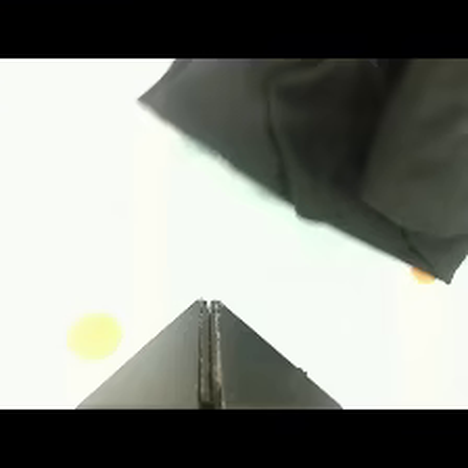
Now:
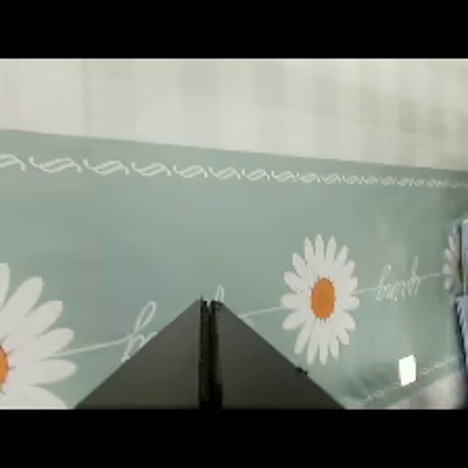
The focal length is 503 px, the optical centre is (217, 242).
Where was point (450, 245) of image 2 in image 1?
out of view
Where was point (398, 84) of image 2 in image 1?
out of view
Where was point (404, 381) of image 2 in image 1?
out of view
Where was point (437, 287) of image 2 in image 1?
out of view
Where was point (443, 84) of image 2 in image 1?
out of view
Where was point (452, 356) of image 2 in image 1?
out of view
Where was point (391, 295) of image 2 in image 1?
out of view
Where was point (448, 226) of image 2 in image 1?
out of view
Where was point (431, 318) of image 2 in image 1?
out of view
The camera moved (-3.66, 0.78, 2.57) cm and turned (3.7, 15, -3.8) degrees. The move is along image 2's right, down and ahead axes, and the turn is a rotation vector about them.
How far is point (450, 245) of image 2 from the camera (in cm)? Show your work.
Same point in image 1: out of view, so can't triangulate
Depth ~ 63.8 cm
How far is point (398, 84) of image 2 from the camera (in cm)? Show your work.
Same point in image 1: out of view, so can't triangulate
Depth ~ 55.7 cm
